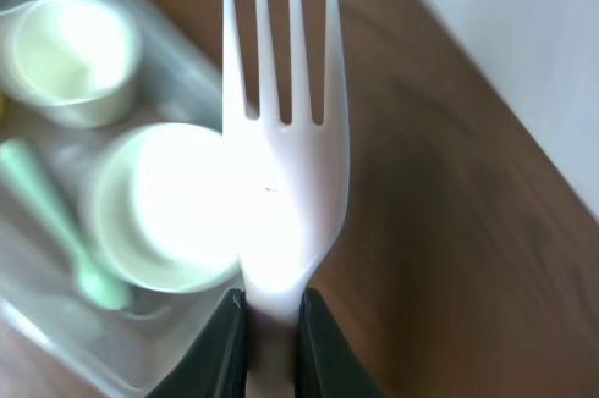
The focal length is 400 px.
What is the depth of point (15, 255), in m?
0.305
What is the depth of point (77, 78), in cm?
25.9
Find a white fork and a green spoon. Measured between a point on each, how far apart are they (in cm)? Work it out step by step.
White fork: pixel (287, 158), depth: about 8.5 cm
Green spoon: pixel (12, 161), depth: about 31.3 cm
Gap in the image plane: about 20.8 cm
Depth gap = 31.3 - 8.5 = 22.8 cm
Straight-line distance = sqrt(gap in the image plane^2 + depth gap^2) = sqrt(20.8^2 + 22.8^2) = 30.9 cm
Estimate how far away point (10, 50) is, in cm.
24.0
